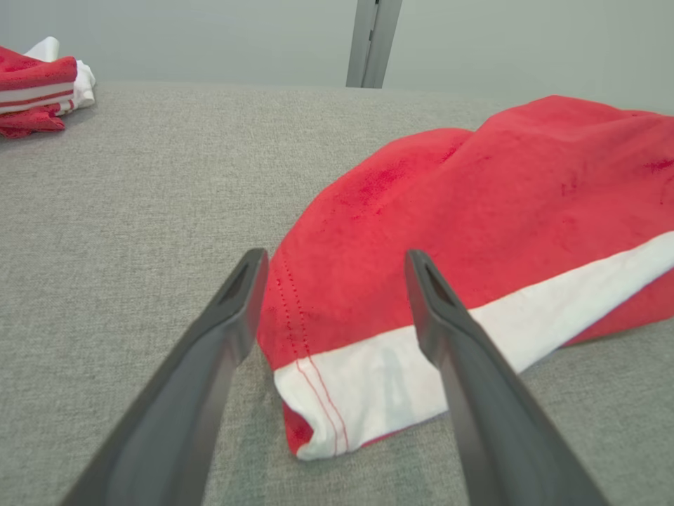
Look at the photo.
The camera depth at the spot at pixel (x=359, y=261) is 14.9 cm.
The estimated depth of the spot at pixel (x=490, y=361) from the camera is 7.0 cm.
From where the picture was taken, the spot at pixel (x=335, y=140) is about 26.6 cm away.
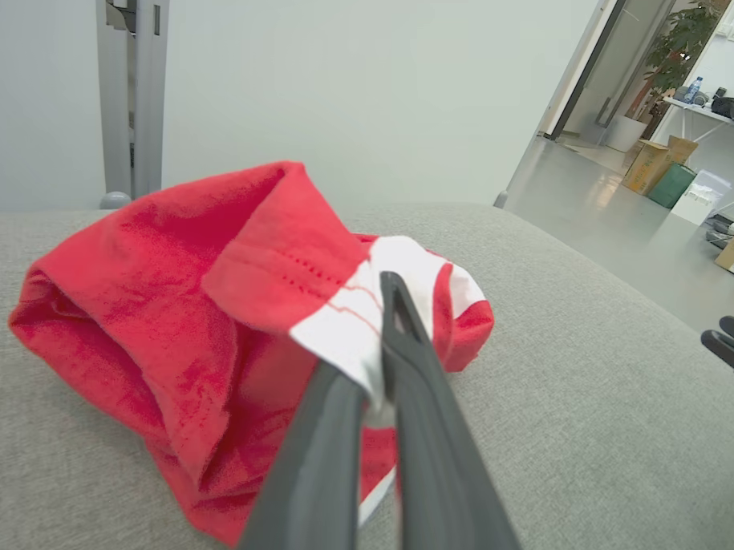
The camera depth at the spot at pixel (x=648, y=240) is 220.3 cm.
The estimated depth of the spot at pixel (x=298, y=45) from the camera is 59.6 cm.
From where the picture was taken, the spot at pixel (x=715, y=36) is about 266.5 cm away.
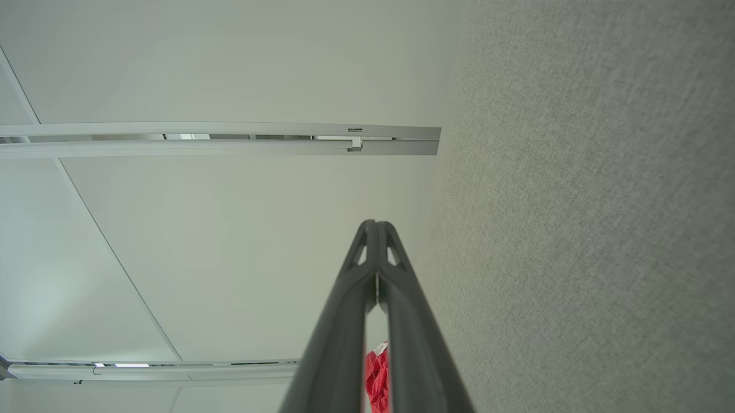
The camera depth at the spot at pixel (x=673, y=48) is 10.5 cm.
The estimated depth of the spot at pixel (x=504, y=47) from the camera is 22.7 cm.
From where the picture was taken, the spot at pixel (x=170, y=301) is about 90.7 cm away.
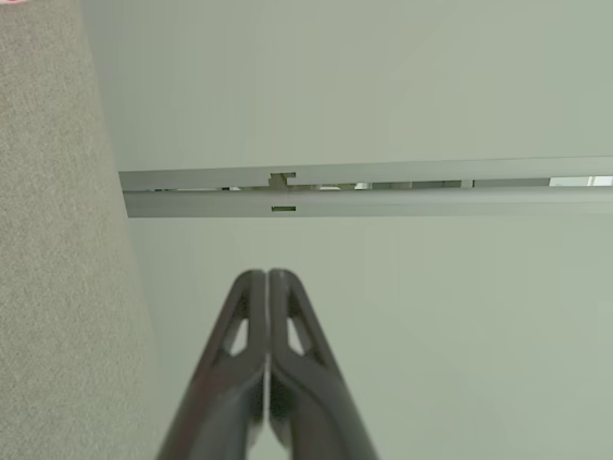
The camera depth at the spot at pixel (x=408, y=135) is 70.6 cm.
The estimated depth of the spot at pixel (x=463, y=396) from the camera is 92.1 cm.
From where the picture was taken, the spot at pixel (x=562, y=69) is about 66.8 cm away.
